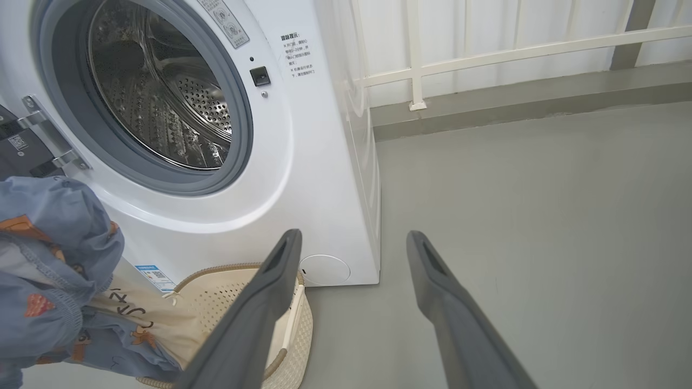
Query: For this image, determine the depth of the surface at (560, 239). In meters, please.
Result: 0.553m
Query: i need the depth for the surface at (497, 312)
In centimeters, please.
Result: 46.7cm
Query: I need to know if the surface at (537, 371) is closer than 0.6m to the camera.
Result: Yes
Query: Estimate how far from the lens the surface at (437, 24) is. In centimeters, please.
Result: 95.1cm
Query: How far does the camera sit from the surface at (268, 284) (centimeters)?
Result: 7.6cm
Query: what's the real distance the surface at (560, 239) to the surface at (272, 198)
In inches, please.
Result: 23.4in
